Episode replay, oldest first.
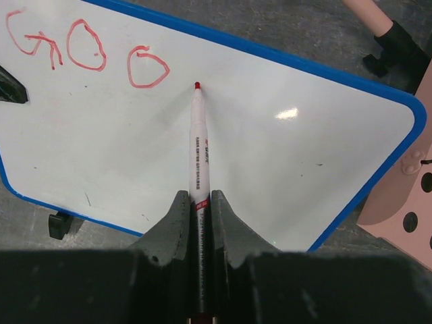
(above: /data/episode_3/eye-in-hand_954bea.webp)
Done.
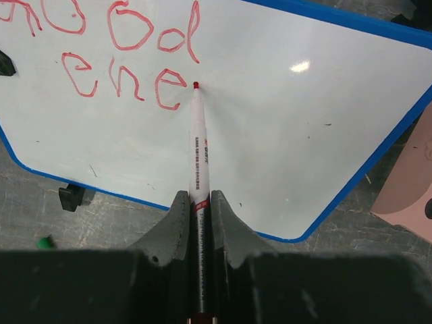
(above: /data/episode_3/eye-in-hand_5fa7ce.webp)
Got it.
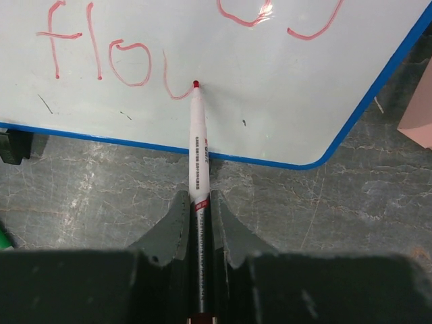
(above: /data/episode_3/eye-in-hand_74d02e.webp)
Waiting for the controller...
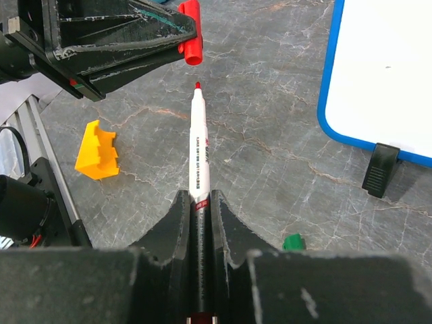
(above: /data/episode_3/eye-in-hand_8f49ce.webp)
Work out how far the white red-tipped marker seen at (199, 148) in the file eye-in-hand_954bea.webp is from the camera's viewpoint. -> Estimated at 15.1 cm.
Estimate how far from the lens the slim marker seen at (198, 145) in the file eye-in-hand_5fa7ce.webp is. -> I'd estimate 15.2 cm.
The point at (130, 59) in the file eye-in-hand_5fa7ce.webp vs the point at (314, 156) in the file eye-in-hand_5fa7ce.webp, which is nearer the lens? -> The point at (130, 59) in the file eye-in-hand_5fa7ce.webp is nearer.
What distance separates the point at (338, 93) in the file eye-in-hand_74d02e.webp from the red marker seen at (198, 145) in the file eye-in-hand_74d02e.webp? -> Around 9.5 cm.
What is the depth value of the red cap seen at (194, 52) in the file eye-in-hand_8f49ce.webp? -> About 17.5 cm from the camera.
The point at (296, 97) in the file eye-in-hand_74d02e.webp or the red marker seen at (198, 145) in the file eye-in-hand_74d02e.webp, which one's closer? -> The red marker seen at (198, 145) in the file eye-in-hand_74d02e.webp is in front.
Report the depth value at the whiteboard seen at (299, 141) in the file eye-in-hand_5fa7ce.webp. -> I'd estimate 19.5 cm.
